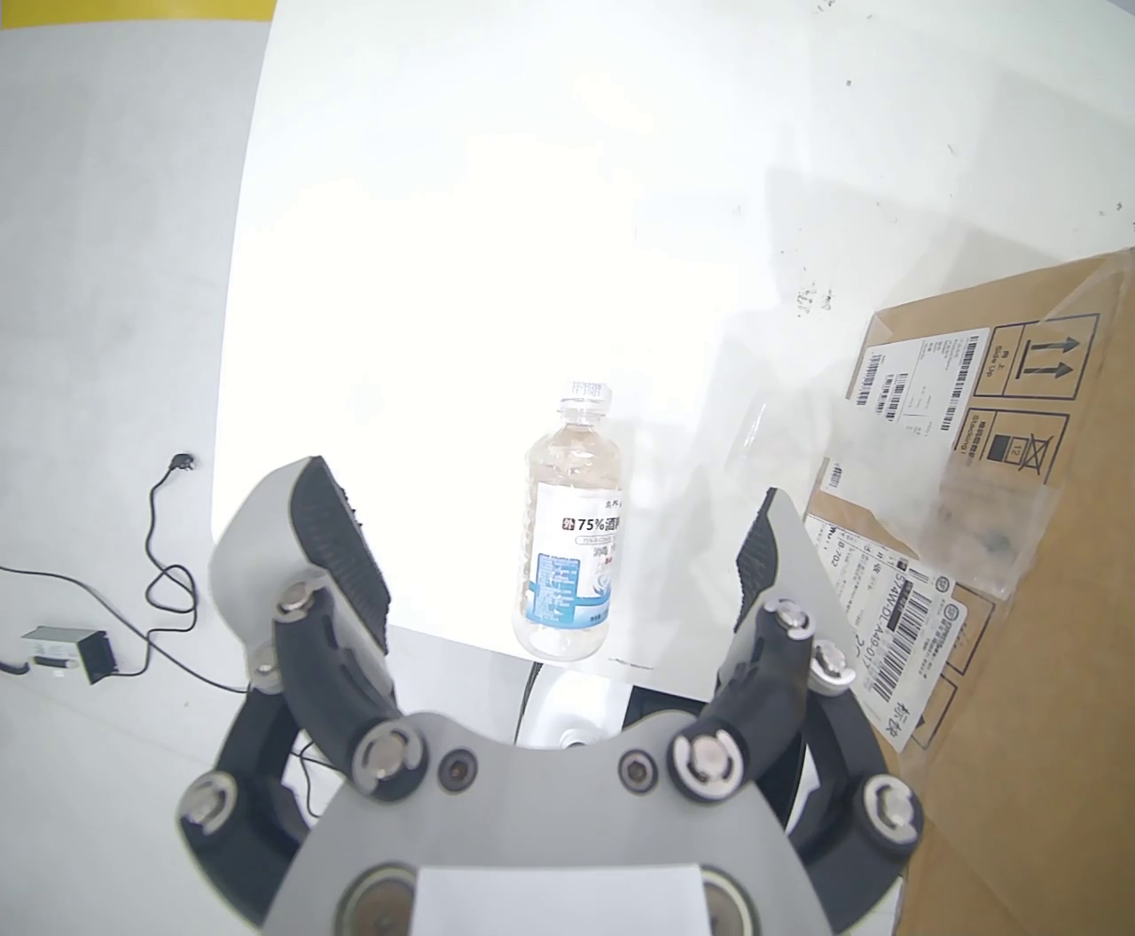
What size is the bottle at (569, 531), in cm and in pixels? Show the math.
Real span ≈ 17.8 cm
Endpoints: (559, 660), (582, 382)
Span in pixels = √((582 − 559)² + (660 − 382)²) = 279 px
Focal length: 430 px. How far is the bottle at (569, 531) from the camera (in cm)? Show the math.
Distance = focal length × real span / span in pixels = 430 × 17.8 / 279 = 27.4 cm
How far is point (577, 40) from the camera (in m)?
0.261
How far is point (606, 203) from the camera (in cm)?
28.0
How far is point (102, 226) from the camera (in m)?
0.901
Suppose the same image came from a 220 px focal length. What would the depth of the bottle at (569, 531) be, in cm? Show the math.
Distance = focal length × real span / span in pixels = 220 × 17.8 / 279 = 14.0 cm
